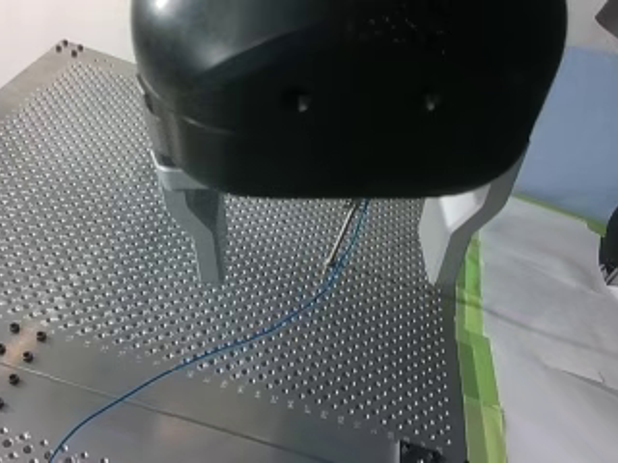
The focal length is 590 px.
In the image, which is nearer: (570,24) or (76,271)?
(76,271)

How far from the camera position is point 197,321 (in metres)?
0.717

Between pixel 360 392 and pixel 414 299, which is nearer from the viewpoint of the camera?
pixel 360 392

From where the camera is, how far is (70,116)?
961 mm

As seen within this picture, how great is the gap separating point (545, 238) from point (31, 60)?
56.79 inches

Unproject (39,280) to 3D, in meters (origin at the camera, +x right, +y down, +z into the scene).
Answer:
(-0.324, 0.059, 0.692)

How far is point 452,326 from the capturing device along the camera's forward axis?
2.787 ft

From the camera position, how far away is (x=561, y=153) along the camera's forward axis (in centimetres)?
136.4

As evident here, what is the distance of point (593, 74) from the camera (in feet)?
4.773

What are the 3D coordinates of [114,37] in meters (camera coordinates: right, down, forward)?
(-0.524, -0.524, 1.584)

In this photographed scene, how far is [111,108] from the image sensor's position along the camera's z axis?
1013 mm

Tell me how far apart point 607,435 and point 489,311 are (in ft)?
0.732

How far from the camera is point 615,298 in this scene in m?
1.064

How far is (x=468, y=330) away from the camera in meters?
0.856

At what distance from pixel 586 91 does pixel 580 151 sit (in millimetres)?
169

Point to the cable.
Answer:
[250, 338]

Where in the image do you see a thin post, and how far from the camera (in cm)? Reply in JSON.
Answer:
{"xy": [342, 236], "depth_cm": 84.3}

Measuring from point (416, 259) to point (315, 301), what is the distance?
0.726ft

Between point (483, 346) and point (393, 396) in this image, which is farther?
point (483, 346)
